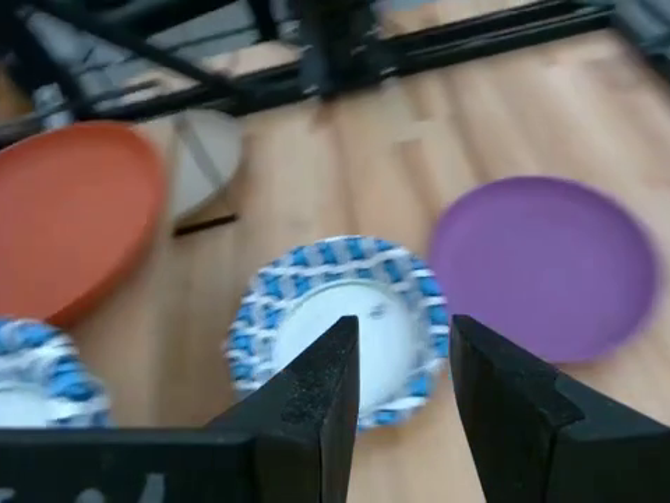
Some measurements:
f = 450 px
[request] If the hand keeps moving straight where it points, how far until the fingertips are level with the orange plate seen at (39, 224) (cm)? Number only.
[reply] 21.3
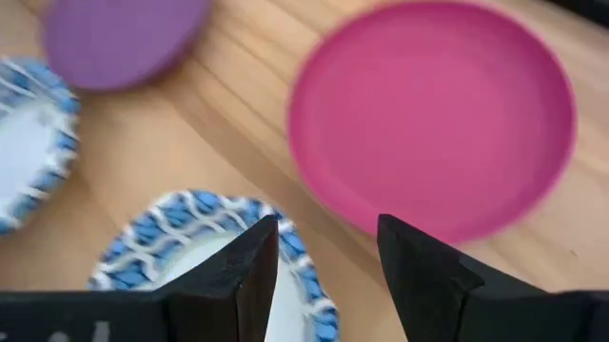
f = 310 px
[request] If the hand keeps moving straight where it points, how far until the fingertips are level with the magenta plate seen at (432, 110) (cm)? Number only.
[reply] 15.3
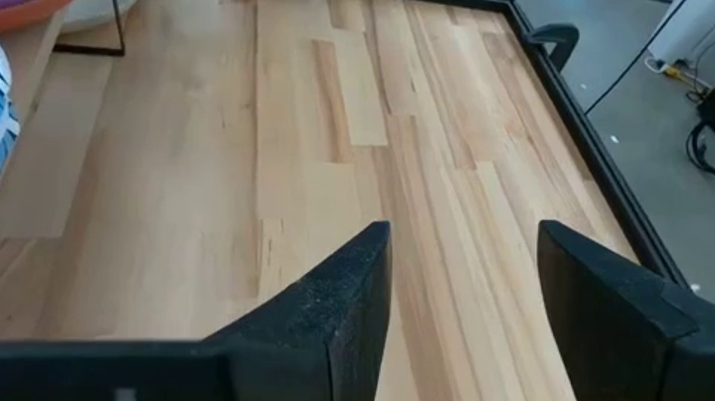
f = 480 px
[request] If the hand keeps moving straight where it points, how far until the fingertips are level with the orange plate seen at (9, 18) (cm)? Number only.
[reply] 17.2
